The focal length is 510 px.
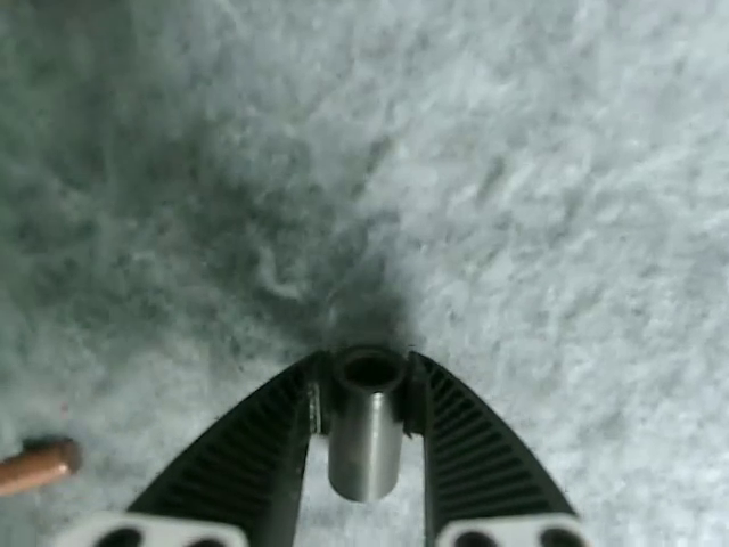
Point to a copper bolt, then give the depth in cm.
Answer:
(37, 465), 13.2 cm

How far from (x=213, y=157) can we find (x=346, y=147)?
0.029 metres

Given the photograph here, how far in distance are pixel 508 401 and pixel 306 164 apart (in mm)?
75

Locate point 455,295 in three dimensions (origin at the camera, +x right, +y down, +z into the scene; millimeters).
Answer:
(18, 5, 120)

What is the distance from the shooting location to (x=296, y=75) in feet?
0.350

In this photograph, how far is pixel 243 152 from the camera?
11.1cm

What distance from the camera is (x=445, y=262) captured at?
0.386ft

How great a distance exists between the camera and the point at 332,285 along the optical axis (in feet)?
0.393

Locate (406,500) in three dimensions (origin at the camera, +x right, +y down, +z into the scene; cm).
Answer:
(0.8, 6.1, 13.9)

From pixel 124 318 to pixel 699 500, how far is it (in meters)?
0.154

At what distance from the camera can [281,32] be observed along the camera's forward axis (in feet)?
0.342

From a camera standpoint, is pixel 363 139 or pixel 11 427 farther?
pixel 11 427

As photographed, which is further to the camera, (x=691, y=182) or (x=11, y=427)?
(x=11, y=427)

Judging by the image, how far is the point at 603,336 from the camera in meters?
0.122

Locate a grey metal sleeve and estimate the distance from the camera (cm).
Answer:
(367, 434), 11.1 cm

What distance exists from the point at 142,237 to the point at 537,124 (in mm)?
90

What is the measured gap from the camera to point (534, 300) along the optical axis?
0.120 m

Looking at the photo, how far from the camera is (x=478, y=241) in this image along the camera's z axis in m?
0.116
